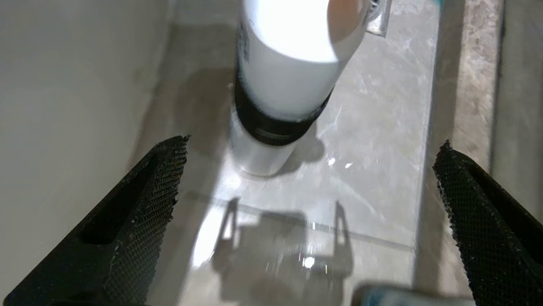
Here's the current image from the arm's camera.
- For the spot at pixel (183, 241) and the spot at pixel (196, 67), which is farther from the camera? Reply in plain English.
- The spot at pixel (196, 67), by depth.
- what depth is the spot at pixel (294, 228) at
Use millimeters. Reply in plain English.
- Somewhere near 344 mm.
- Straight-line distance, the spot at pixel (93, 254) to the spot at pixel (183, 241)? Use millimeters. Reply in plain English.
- I get 274 mm.
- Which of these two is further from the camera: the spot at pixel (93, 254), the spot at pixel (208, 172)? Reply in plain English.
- The spot at pixel (208, 172), I'd say.
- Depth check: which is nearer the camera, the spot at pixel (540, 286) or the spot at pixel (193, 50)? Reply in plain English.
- The spot at pixel (540, 286) is closest.
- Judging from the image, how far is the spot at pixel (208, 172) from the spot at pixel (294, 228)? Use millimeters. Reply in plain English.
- I get 104 mm.
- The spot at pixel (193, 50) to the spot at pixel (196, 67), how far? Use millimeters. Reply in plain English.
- 21 mm or so.
